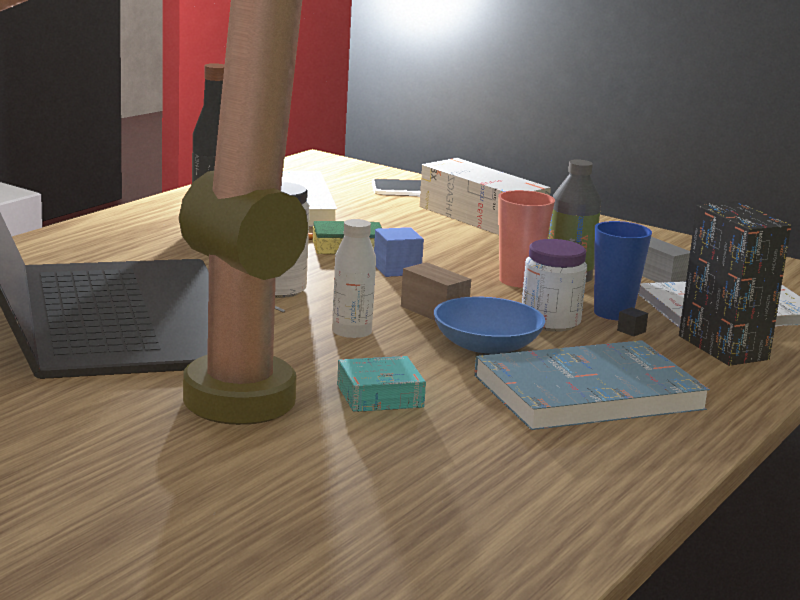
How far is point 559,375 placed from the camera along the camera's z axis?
1.483 m

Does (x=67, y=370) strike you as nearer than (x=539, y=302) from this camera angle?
Yes

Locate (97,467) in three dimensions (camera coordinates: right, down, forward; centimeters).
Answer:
(-27.3, 15.1, 127.9)

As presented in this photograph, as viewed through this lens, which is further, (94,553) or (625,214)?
(625,214)

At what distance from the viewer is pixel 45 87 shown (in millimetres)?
4118

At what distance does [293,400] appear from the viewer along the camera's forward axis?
141.5cm

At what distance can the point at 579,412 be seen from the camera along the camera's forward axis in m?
1.424

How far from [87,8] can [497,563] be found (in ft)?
11.032

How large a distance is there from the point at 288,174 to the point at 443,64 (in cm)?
37.9

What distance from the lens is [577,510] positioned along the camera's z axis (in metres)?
1.256

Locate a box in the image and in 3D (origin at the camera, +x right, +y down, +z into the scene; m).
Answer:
(469,191), at (0.100, -0.157, 2.041)

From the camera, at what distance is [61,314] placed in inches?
62.66

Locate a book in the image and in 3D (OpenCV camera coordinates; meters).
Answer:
(589,384), at (0.196, 0.088, 1.465)

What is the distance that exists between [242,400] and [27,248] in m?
0.600

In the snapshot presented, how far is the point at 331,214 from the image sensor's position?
200.2cm

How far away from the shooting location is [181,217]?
4.473 feet

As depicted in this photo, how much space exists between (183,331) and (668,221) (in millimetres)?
936

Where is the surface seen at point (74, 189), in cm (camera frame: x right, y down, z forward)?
(-99.3, -33.7, 431.6)

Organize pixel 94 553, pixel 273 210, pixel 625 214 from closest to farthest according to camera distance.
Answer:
pixel 94 553 < pixel 273 210 < pixel 625 214
